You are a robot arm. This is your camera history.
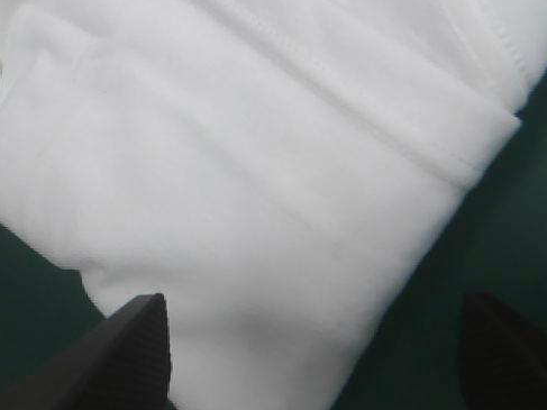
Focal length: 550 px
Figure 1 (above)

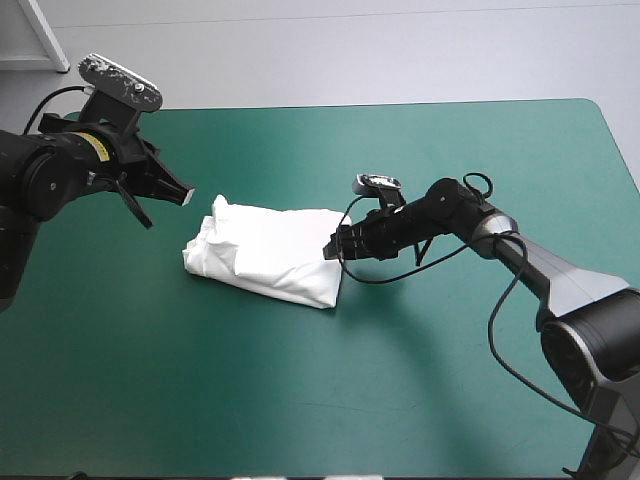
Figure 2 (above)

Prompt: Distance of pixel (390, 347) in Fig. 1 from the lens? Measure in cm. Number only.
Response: 17.5

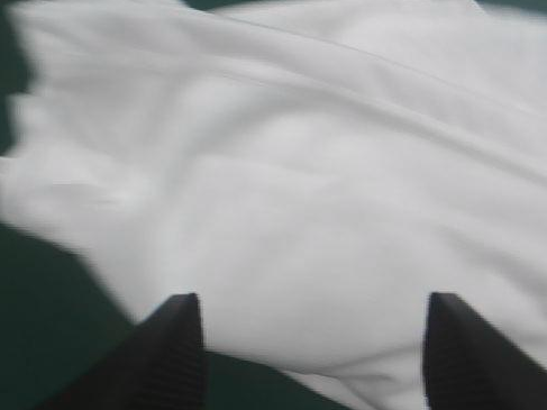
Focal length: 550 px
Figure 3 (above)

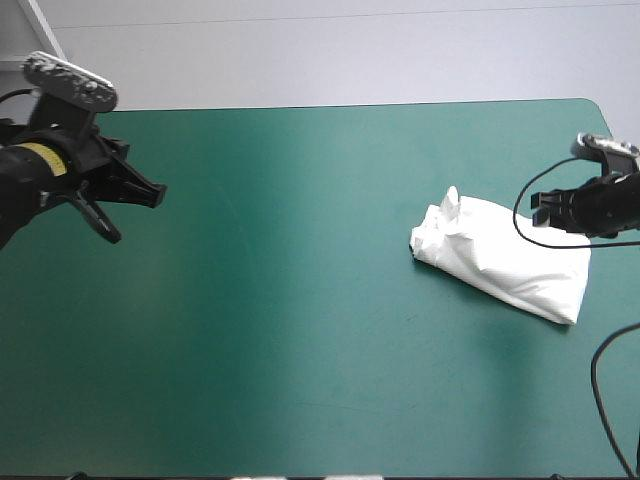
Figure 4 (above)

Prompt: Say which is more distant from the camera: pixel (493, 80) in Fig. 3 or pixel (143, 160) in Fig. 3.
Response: pixel (143, 160) in Fig. 3

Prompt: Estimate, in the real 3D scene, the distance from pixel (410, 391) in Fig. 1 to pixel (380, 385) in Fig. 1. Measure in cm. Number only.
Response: 1.0

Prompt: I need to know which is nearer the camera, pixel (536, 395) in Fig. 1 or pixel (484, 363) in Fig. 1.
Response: pixel (536, 395) in Fig. 1

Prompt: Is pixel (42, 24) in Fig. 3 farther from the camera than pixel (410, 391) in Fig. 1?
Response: Yes.

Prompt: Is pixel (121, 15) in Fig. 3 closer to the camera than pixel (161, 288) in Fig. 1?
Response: No.

